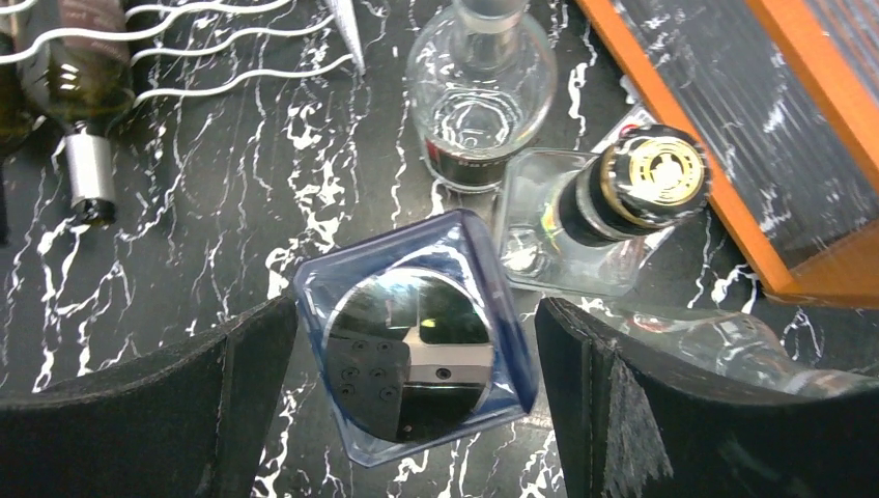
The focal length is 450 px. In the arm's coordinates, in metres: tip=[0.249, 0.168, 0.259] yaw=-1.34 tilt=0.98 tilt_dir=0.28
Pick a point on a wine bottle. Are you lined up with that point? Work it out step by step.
Wine bottle: at (75, 77)
Going straight down, the gripper lands at: (416, 306)
Gap right in the picture ≈ -0.287 m
Gap up in the picture ≈ 0.177 m
Picture right, in the arm's axes = (cos(yaw), sin(yaw)) = (cos(-1.34), sin(-1.34)) = (0.229, -0.973)
Picture up, in the arm's axes = (-sin(yaw), cos(yaw)) = (0.973, 0.229)
Move = gap right × picture right + gap up × picture up = -0.287 × (0.229, -0.973) + 0.177 × (0.973, 0.229) = (0.106, 0.320) m
Goal = tip + move = (0.249, 0.168) + (0.106, 0.320) = (0.355, 0.488) m
Distance to move = √(0.106² + 0.320²) = 0.337 m
Lined up (within 0.02 m)? 0.337 ≥ 0.02, so no
